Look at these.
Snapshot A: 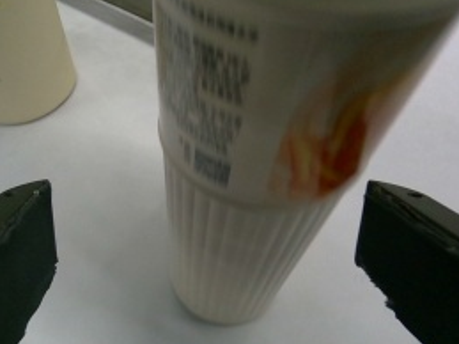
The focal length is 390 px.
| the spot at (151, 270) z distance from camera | 8 in. |
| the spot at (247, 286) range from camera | 6 in. |
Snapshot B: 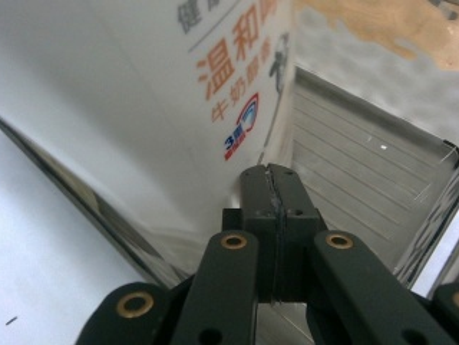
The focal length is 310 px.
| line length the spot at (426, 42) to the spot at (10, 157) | 10 in. |
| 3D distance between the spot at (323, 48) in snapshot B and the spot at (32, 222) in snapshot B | 8 in. |
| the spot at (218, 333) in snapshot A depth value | 7 in. |
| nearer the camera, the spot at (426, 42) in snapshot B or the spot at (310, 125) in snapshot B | The spot at (426, 42) in snapshot B. |
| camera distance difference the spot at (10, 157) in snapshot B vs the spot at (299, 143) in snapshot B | 1 in. |
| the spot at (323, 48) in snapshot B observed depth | 7 in. |
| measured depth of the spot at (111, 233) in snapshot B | 7 in. |
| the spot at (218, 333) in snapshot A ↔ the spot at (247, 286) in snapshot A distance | 2 in. |
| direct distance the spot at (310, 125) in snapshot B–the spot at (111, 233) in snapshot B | 5 in. |
